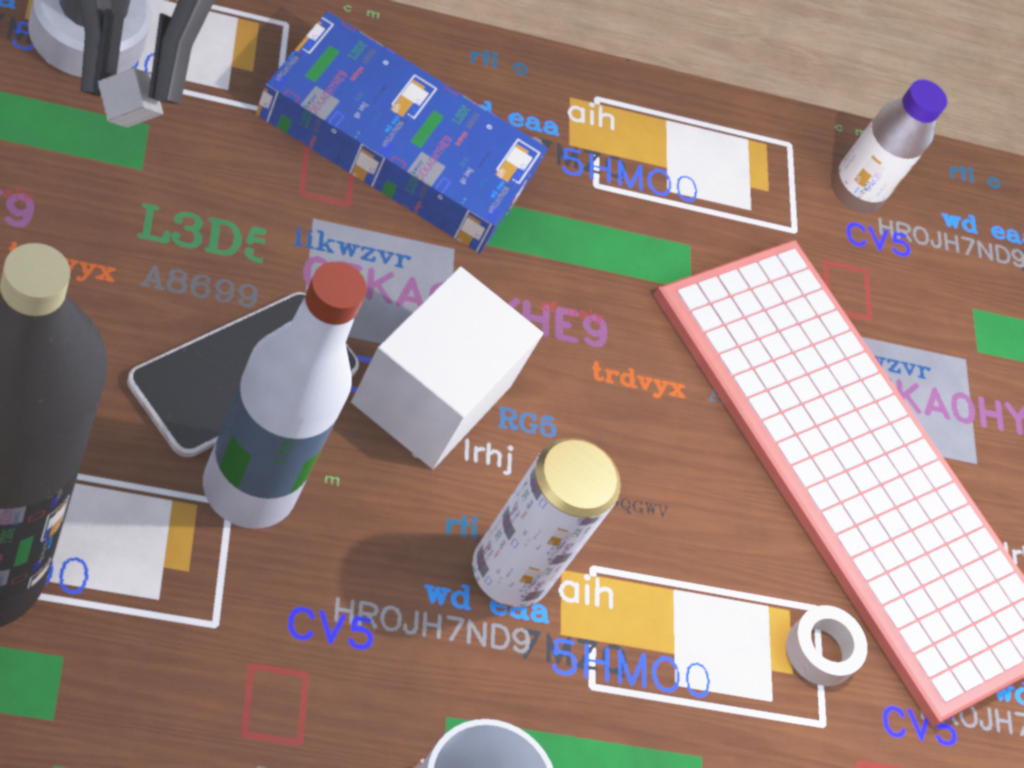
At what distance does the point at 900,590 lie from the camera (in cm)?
137.5

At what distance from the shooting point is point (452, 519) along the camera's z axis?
1.313 m

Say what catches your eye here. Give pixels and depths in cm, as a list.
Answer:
- box (401, 131): 141.8 cm
- cube (128, 98): 95.9 cm

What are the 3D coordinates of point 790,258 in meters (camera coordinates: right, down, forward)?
(0.204, -0.092, 1.498)

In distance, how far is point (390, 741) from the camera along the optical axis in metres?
1.220

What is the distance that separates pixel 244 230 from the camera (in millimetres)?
1378

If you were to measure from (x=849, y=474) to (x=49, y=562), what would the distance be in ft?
1.834

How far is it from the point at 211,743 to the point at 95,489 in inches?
6.90

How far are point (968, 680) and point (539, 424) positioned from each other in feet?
1.088

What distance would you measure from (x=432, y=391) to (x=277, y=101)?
267 mm

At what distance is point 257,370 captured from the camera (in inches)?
45.30

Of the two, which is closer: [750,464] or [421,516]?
[421,516]

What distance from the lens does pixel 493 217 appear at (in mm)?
1405

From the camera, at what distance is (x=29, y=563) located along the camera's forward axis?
44.14 inches

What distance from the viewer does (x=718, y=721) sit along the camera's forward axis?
1.298 m

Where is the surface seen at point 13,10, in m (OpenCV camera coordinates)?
(-0.345, -0.258, 1.412)

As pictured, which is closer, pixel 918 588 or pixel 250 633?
pixel 250 633

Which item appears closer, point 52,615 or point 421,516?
point 52,615
